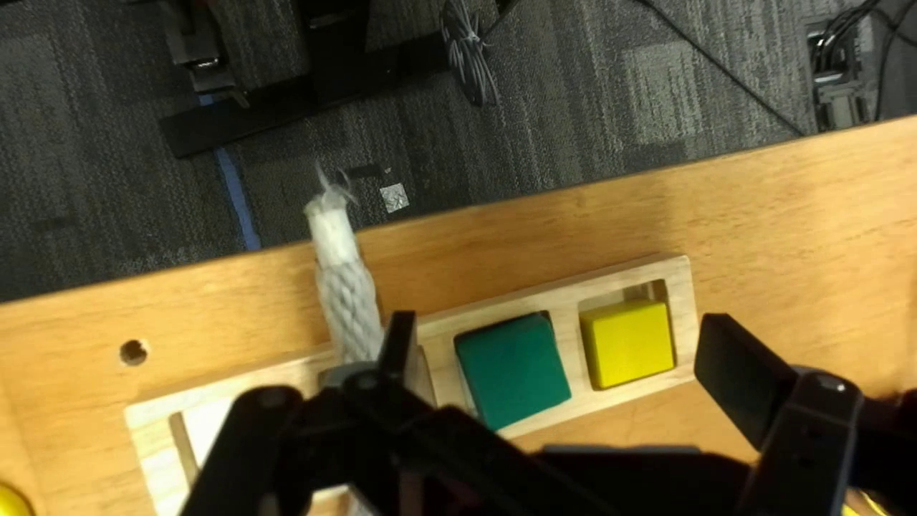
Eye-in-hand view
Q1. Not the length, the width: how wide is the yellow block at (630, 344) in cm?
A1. 3.7 cm or so.

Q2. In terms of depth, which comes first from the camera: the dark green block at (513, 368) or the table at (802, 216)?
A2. I'd say the dark green block.

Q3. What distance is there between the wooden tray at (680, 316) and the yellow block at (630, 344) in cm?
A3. Around 2.6 cm.

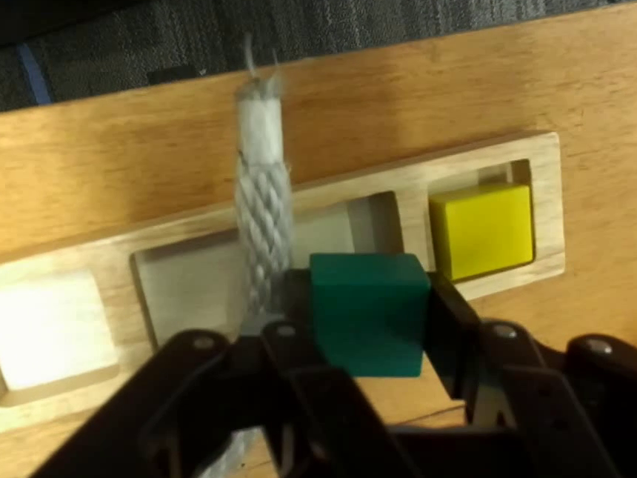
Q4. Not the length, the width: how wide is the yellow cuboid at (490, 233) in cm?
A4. 3.6 cm or so.

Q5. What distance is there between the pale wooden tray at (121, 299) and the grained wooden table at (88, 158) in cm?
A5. Around 4.5 cm.

